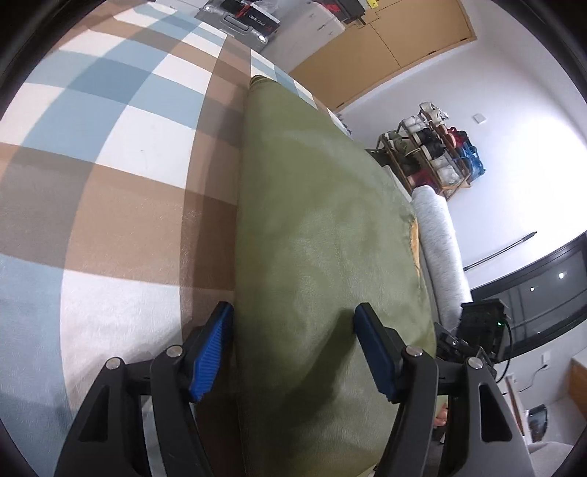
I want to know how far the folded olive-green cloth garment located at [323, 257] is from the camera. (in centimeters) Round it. The depth is 13 cm.
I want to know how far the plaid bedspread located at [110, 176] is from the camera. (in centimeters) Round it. The depth is 9 cm.
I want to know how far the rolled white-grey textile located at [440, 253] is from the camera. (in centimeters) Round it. The depth is 37 cm.
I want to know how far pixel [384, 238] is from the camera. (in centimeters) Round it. The depth is 20 cm.
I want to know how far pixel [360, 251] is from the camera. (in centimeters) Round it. The depth is 16 cm.
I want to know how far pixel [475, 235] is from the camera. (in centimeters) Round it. The depth is 113 cm.
